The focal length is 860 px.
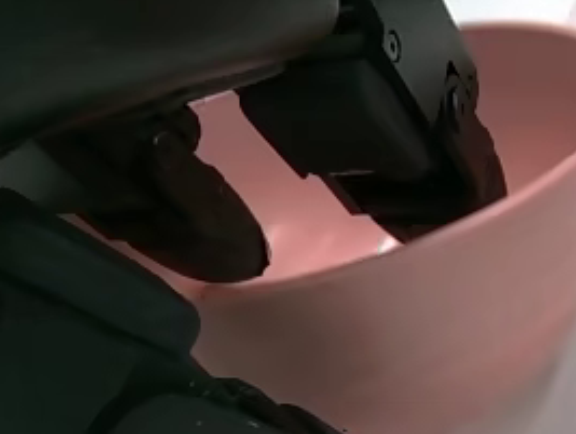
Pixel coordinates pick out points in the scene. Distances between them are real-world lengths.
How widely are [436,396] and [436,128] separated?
0.048m

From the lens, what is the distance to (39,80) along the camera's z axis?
0.228 ft

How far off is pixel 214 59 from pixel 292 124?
4.9 centimetres

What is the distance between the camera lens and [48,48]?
0.069 m

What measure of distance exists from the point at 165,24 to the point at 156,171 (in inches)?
2.83

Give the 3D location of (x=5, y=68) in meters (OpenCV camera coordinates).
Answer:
(-0.021, -0.011, 0.067)

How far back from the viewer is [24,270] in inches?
3.54

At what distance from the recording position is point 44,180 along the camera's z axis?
143 mm

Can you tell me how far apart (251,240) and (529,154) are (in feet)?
0.255

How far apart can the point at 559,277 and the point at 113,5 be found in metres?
0.101

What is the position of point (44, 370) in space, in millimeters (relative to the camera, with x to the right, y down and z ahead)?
(-25, 16, 89)

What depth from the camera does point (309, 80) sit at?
12.0 centimetres

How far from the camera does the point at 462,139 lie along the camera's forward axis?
0.444 ft

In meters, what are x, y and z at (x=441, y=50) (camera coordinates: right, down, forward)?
(0.023, -0.025, 0.130)

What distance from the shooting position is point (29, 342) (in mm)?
89

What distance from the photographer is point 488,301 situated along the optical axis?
13.7 cm

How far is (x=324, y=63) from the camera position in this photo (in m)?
0.118
